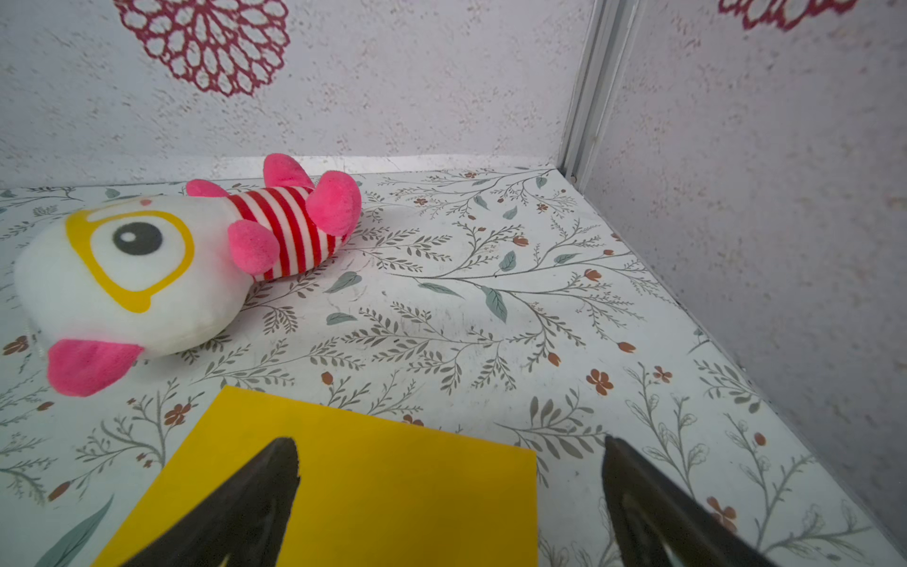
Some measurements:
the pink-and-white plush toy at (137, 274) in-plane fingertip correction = left 0.167 m and up 0.011 m
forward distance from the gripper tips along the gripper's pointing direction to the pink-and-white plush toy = 0.092 m
